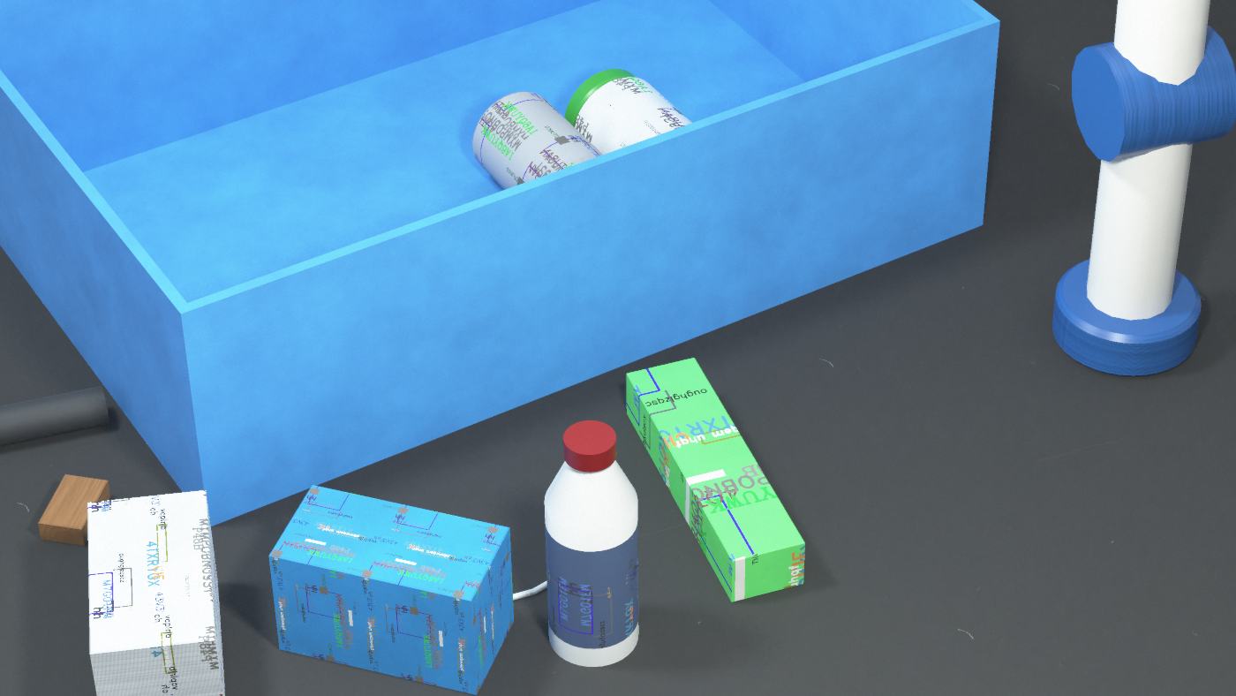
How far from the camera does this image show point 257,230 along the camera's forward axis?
2.081 metres

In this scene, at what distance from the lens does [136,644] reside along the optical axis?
1655 millimetres

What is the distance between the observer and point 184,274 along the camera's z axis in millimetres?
2042

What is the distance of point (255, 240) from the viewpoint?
2.071 metres

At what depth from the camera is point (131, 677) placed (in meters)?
1.667

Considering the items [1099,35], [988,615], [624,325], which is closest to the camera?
[988,615]

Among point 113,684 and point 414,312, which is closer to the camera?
point 113,684

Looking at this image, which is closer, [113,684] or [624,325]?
[113,684]

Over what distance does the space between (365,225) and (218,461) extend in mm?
316

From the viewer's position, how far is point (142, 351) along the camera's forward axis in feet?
6.037

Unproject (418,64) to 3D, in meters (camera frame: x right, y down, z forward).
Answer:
(-0.151, -0.216, 2.243)

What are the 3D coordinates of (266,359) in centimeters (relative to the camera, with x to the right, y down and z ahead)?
(-21.4, 0.7, 179.3)

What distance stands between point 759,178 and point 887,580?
296 millimetres

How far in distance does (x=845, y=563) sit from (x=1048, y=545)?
127 mm

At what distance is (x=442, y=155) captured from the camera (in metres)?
2.150

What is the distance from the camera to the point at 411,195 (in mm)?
2111

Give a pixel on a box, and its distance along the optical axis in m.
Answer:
(393,588), 1.694 m

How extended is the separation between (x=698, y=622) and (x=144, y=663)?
0.335 m
